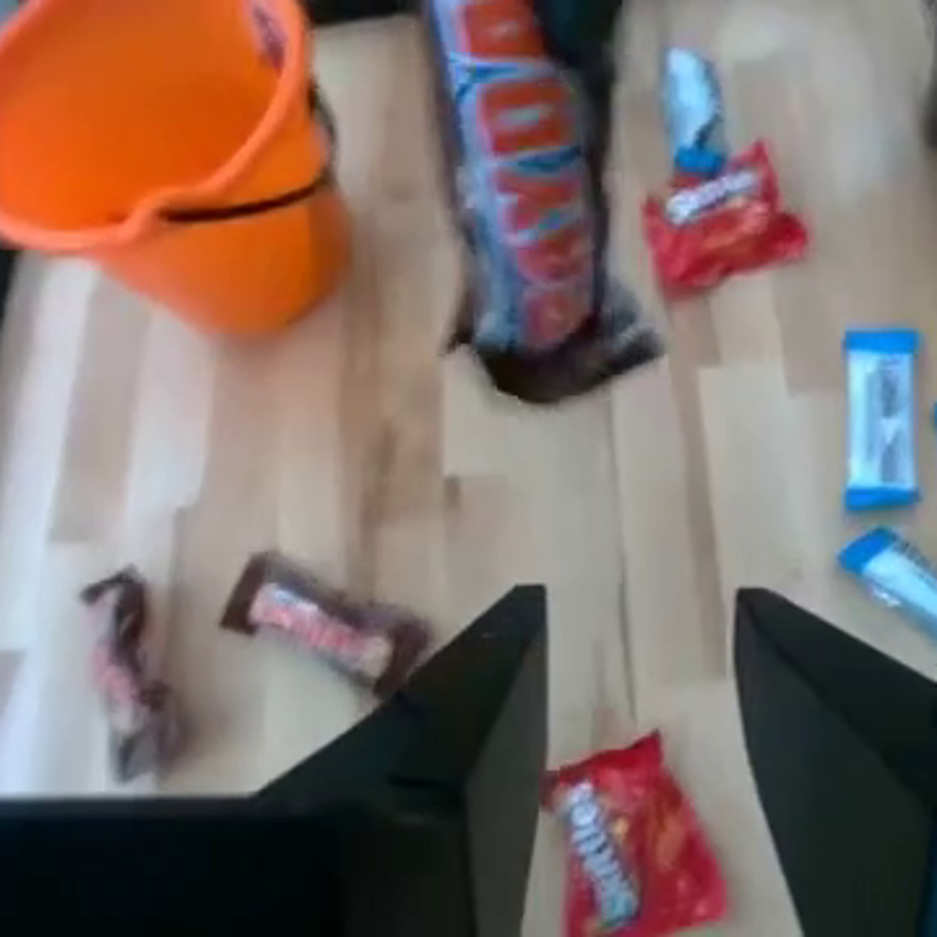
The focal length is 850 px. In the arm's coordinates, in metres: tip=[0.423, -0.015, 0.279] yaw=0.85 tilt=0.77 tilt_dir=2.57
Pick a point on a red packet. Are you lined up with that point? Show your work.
Red packet: pixel (644, 873)
Going straight down, the gripper lands at: (689, 776)
Gap right in the picture ≈ -0.020 m
Gap up in the picture ≈ -0.038 m
Picture right, in the arm's axes = (cos(yaw), sin(yaw)) = (cos(0.85), sin(0.85)) = (0.660, 0.751)
Picture up, in the arm's axes = (-sin(yaw), cos(yaw)) = (-0.751, 0.660)
Move = gap right * picture right + gap up * picture up = -0.020 * (0.660, 0.751) + (-0.038) * (-0.751, 0.660) = (0.015, -0.040) m
New position = tip + move = (0.423, -0.015) + (0.015, -0.040) = (0.438, -0.055) m
Length of the move = sqrt(0.015^2 + (-0.040)^2) = 0.043 m
Lined up (within 0.02 m)? 0.043 >= 0.02, so no
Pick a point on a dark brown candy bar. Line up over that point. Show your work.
Dark brown candy bar: pixel (147, 730)
Going straight down, the gripper lands at: (689, 776)
Gap right in the picture ≈ -0.244 m
Gap up in the picture ≈ 0.021 m
Picture right, in the arm's axes = (cos(yaw), sin(yaw)) = (cos(0.85), sin(0.85)) = (0.660, 0.751)
Picture up, in the arm's axes = (-sin(yaw), cos(yaw)) = (-0.751, 0.660)
Move = gap right * picture right + gap up * picture up = -0.244 * (0.660, 0.751) + 0.021 * (-0.751, 0.660) = (-0.177, -0.169) m
New position = tip + move = (0.423, -0.015) + (-0.177, -0.169) = (0.246, -0.184) m
Length of the move = sqrt((-0.177)^2 + (-0.169)^2) = 0.245 m
Lined up already (within 0.02 m)? 0.245 >= 0.02, so no
